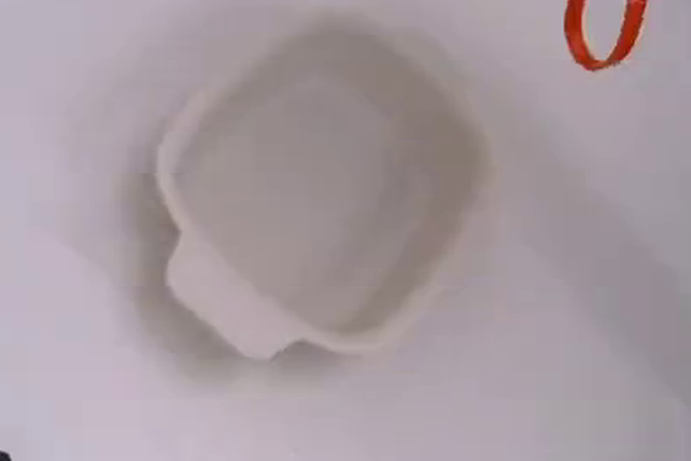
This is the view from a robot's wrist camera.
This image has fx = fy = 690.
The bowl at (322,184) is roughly 14.4 centimeters across.
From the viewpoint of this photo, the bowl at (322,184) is 37.9 centimeters away.
